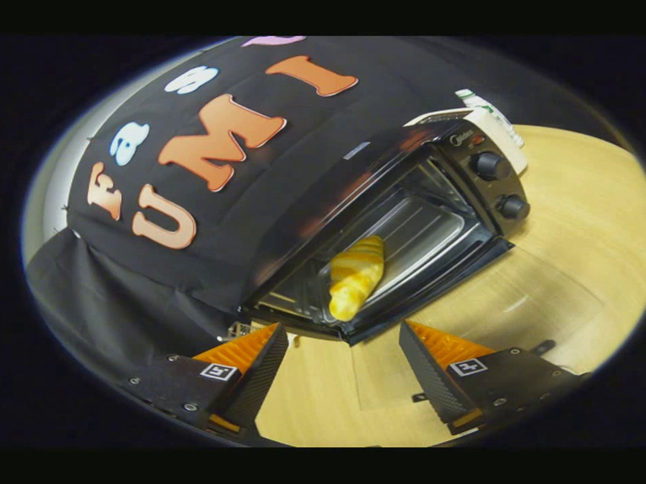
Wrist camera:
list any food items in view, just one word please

croissant

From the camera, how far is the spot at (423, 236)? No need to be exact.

10 in.

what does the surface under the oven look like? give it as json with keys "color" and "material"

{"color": "light tan", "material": "wood-look"}

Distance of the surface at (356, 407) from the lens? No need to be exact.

9 in.

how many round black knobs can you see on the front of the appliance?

two knobs

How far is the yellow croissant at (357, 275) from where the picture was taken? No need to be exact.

10 in.

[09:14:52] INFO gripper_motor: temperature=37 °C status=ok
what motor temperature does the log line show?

37 °c

